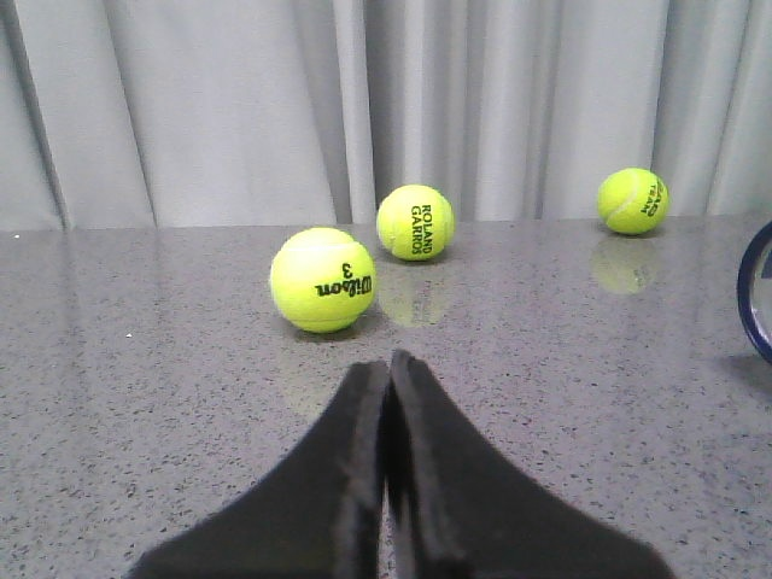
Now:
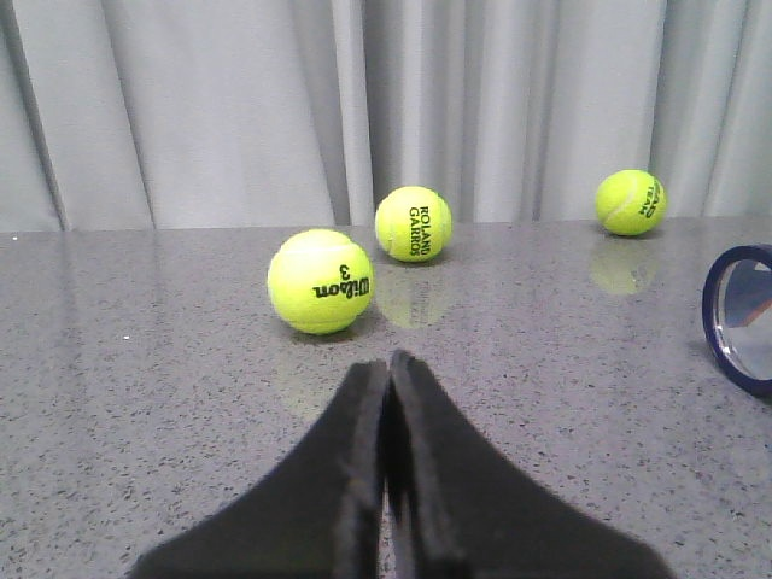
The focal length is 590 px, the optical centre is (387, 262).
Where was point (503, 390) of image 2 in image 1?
[506, 388]
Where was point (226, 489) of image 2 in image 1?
[229, 487]
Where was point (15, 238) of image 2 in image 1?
[16, 236]
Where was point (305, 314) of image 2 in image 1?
[307, 312]
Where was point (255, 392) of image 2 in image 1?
[257, 390]
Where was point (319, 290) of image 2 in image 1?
[321, 288]
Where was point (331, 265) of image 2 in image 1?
[333, 264]
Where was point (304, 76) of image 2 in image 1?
[306, 74]
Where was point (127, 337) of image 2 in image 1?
[129, 335]
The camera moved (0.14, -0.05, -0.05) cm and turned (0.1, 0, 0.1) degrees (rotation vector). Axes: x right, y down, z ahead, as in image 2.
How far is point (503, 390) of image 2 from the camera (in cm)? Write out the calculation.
In image 1: (506, 388)
Lens distortion: small
Corrected for the turn = (506, 388) rotated by (-0.1, 0, -0.1) degrees = (506, 389)
Shift in x = 506 − 503 = 3 px, too small to triangulate
Estimated depth ≈ 32.5 cm
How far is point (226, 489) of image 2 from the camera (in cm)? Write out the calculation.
In image 1: (229, 487)
Lens distortion: small
Corrected for the turn = (229, 487) rotated by (-0.1, 0, -0.1) degrees = (229, 488)
Shift in x = 229 − 226 = 3 px, too small to triangulate
Estimated depth ≈ 25.1 cm
